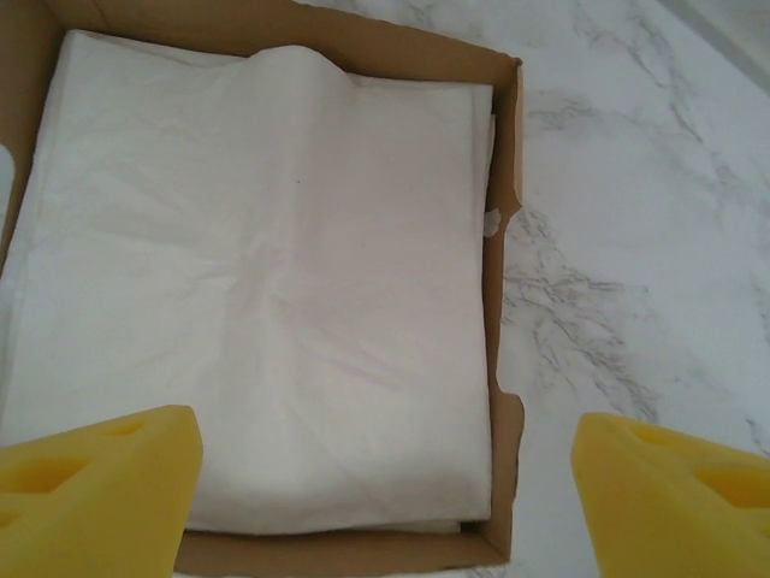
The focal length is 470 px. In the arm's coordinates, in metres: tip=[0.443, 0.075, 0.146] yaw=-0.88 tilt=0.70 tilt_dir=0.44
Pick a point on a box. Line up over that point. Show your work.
Box: at (229, 27)
Where the gripper would land: (338, 396)
Gap right in the image ≈ -0.052 m
Gap up in the image ≈ 0.154 m
Image right, in the arm's axes = (cos(yaw), sin(yaw)) = (cos(-0.88), sin(-0.88)) = (0.637, -0.771)
Image up, in the arm's axes = (-sin(yaw), cos(yaw)) = (0.771, 0.637)
Move = gap right * image right + gap up * image up = -0.052 * (0.637, -0.771) + 0.154 * (0.771, 0.637) = (0.086, 0.138) m
New position = tip + move = (0.443, 0.075) + (0.086, 0.138) = (0.529, 0.213) m
Length of the move = sqrt(0.086^2 + 0.138^2) = 0.163 m
Lined up before moving (within 0.02 m)? 0.163 >= 0.02, so no
